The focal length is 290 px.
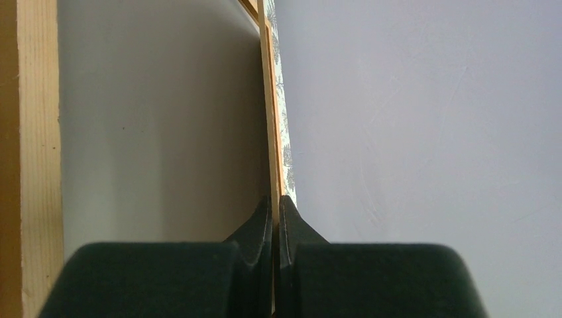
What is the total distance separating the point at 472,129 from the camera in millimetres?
529

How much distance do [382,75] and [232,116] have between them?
37.2 centimetres

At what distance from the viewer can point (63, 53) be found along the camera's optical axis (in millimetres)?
156

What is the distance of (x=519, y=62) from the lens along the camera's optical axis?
49.9 cm

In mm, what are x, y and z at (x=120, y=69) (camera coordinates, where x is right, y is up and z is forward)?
(-108, 62, 188)

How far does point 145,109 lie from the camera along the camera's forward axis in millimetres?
205

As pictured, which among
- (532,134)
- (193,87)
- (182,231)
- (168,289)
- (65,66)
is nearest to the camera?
(168,289)

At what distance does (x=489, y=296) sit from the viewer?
0.547 m

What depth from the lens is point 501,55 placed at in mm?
505

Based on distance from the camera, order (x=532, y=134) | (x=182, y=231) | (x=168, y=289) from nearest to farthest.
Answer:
(x=168, y=289) < (x=182, y=231) < (x=532, y=134)

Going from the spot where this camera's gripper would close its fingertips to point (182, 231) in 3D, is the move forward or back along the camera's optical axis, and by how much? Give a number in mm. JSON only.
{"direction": "forward", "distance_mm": 74}

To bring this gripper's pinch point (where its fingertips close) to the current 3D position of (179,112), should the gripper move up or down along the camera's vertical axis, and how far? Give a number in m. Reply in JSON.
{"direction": "up", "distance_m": 0.060}

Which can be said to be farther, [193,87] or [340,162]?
[340,162]

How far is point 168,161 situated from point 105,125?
54mm

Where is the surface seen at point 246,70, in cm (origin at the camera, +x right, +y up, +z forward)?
(-4.6, 11.6, 36.1)

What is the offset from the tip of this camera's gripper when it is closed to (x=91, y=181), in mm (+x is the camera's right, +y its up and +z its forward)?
(-107, 8, 12)

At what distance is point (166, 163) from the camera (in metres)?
0.218

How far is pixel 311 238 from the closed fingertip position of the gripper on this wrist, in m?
0.063

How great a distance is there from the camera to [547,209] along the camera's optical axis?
50.8 cm

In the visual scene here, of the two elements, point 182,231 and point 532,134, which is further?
point 532,134

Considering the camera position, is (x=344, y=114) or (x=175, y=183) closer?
(x=175, y=183)

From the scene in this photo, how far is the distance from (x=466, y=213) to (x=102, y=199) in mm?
604

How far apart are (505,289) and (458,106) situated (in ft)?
1.180

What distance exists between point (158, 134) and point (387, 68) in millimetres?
485

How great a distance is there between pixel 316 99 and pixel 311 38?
12.7 cm

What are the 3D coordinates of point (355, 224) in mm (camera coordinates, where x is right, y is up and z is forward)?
(156, -134, 608)

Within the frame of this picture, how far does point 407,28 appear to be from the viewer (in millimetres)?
541
